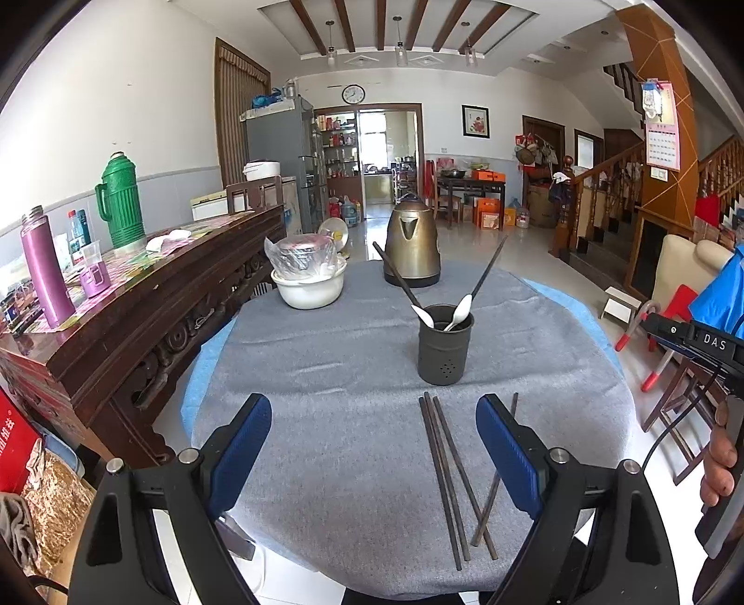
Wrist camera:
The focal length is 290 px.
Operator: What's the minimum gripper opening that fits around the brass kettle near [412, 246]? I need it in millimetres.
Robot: Roughly 131 mm.
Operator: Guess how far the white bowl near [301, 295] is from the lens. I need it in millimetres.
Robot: Maybe 620 mm.
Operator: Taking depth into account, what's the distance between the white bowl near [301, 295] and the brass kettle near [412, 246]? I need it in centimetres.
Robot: It's about 29.0 cm.
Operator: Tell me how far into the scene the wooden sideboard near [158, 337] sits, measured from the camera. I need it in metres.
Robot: Somewhere near 0.400 m.
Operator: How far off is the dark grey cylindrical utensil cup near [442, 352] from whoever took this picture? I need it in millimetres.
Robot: Its depth is about 385 mm.
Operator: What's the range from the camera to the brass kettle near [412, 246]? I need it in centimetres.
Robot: The brass kettle near [412, 246] sits about 67.8 cm away.
